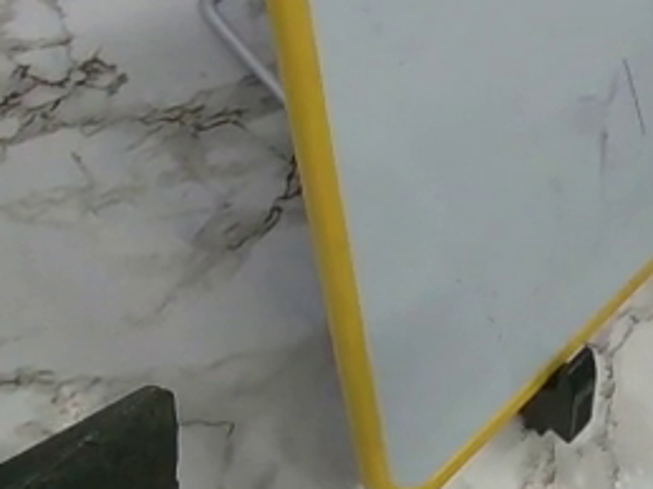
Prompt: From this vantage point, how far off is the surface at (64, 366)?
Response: about 261 millimetres

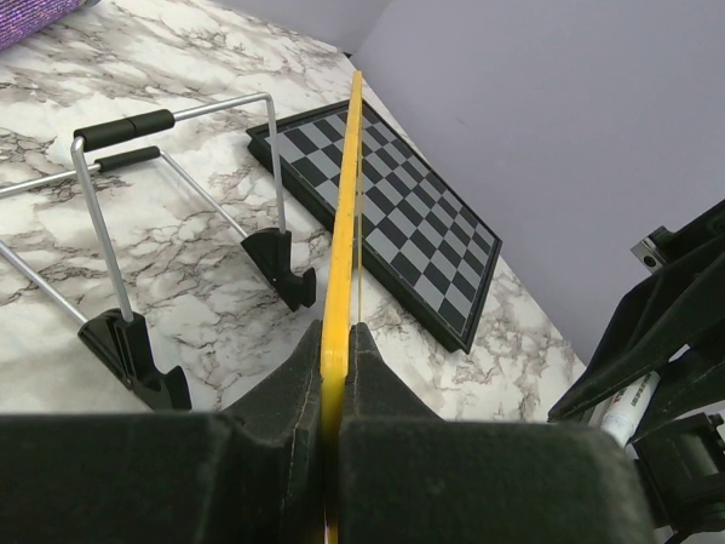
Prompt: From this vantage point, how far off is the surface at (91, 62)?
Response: about 413 millimetres

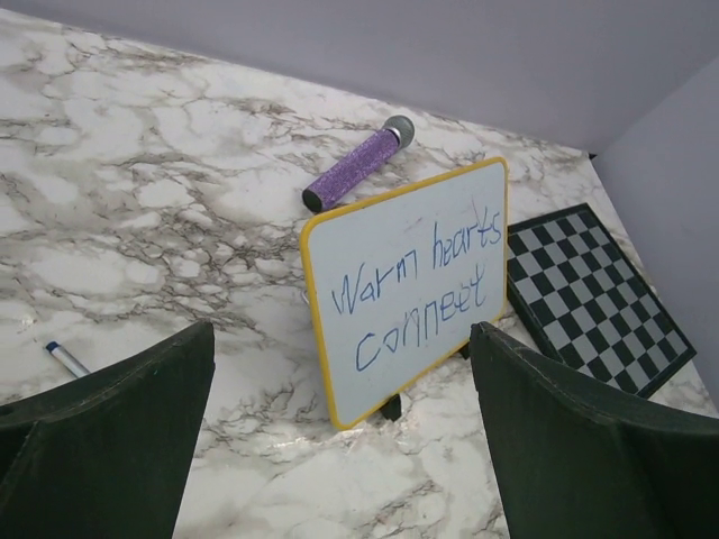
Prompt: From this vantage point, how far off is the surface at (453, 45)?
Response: about 688 millimetres

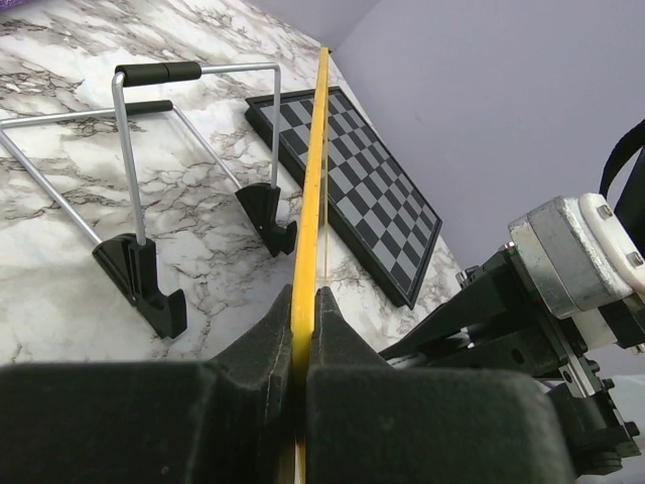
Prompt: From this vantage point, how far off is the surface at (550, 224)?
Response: about 142 millimetres

